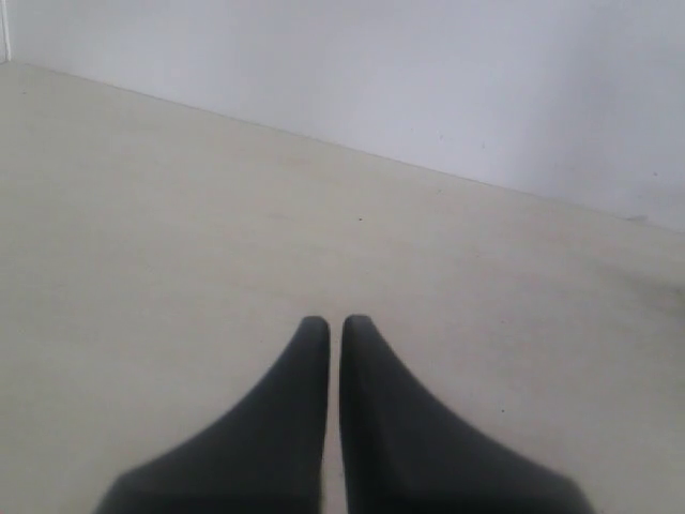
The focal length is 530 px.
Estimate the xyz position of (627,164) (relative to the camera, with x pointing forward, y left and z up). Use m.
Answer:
(0.659, -0.356, 0.085)

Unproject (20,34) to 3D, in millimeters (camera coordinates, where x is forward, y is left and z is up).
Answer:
(655, 393, 245)

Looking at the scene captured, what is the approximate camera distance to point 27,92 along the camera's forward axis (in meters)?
0.619

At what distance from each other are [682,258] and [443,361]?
41.8 cm

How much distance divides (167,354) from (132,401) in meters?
0.040

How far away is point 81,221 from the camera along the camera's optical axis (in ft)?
1.459

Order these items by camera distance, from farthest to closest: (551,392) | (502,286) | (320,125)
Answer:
(320,125) > (502,286) > (551,392)

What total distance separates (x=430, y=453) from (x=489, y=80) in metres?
0.617

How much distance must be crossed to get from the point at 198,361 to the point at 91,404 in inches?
2.64

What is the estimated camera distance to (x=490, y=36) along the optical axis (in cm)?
59.5

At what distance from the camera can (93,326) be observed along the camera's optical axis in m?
0.354

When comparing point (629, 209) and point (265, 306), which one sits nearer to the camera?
point (265, 306)

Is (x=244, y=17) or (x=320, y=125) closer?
(x=244, y=17)

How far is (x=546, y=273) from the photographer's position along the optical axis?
1.780 feet

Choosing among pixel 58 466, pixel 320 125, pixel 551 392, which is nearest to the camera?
pixel 58 466

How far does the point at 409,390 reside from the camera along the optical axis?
84 mm

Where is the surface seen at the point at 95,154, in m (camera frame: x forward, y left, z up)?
(0.538, 0.248, 0.080)

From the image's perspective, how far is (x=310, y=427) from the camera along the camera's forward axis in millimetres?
71

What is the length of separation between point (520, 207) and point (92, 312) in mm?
503

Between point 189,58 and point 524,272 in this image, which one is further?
point 189,58

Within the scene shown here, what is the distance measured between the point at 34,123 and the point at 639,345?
2.079 feet

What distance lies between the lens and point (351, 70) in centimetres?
63.2

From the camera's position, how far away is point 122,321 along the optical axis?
1.189ft
